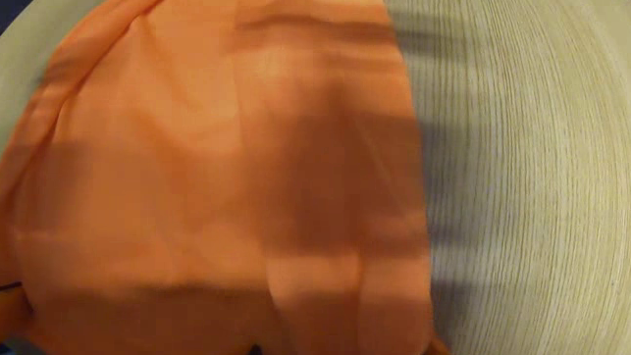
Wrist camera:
* **lens-to-spot at pixel [375, 354] distance:** 4 inches
* **greater camera distance (the spot at pixel [122, 167], the spot at pixel [352, 345]):** the spot at pixel [122, 167]
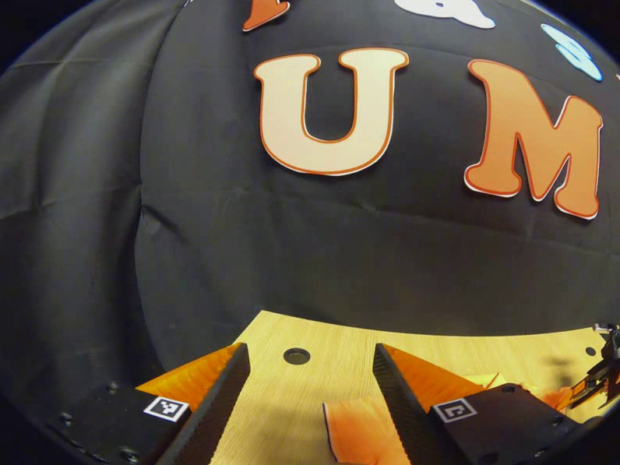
* **lens-to-black cloth wall at [281, 267] distance:** 22 inches
* **greater camera distance (the wooden table at [350, 349], the spot at pixel [419, 399]):** the wooden table at [350, 349]
